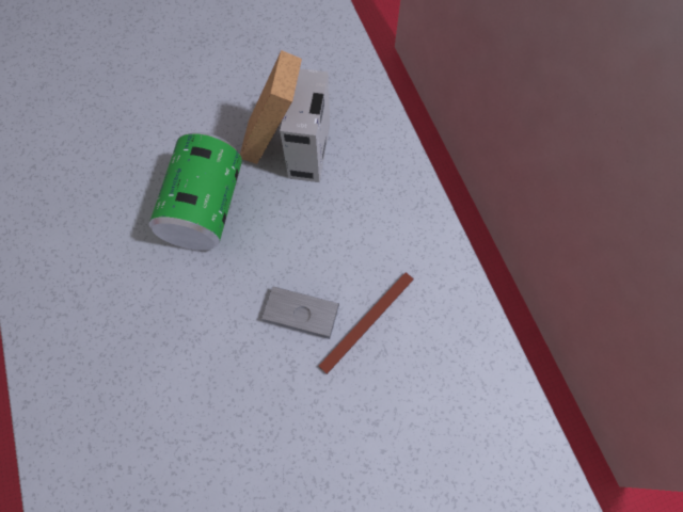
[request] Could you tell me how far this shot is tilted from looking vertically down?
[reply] 22°.
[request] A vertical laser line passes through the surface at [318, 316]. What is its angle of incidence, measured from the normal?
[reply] 0°.
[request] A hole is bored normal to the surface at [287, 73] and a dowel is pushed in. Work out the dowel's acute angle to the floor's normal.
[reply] 23°.
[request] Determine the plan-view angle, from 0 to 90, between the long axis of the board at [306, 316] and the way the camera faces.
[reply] 75°.
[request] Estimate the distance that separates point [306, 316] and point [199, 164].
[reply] 7.6 inches.
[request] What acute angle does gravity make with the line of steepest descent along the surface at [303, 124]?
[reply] 90°.
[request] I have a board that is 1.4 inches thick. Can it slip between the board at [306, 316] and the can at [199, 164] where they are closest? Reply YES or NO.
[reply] YES.
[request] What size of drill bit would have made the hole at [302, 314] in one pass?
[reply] 0.7 inches.
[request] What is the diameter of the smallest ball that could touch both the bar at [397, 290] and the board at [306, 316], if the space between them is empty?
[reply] 0.4 inches.
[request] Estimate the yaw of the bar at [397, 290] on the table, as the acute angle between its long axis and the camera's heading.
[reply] 42°.
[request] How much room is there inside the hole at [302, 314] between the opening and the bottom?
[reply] 0.2 inches.
